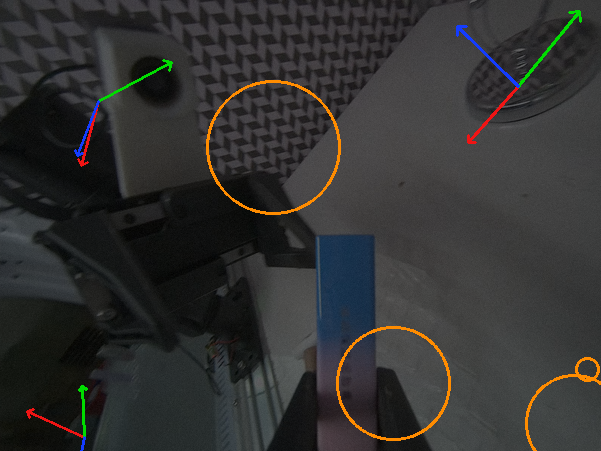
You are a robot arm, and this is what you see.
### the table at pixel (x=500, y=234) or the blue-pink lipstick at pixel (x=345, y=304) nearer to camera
the blue-pink lipstick

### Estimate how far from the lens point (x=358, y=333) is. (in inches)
2.9 in

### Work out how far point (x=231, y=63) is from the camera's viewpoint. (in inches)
21.5 in

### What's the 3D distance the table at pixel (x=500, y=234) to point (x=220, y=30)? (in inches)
22.5 in

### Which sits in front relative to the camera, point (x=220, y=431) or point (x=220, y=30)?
point (x=220, y=431)

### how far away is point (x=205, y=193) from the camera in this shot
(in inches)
6.6 in

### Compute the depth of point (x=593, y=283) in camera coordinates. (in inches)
6.7 in

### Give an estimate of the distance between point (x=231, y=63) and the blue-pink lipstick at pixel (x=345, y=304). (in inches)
23.3 in

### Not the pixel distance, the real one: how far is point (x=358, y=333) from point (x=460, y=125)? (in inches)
15.0 in

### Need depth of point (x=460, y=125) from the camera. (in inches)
13.4 in

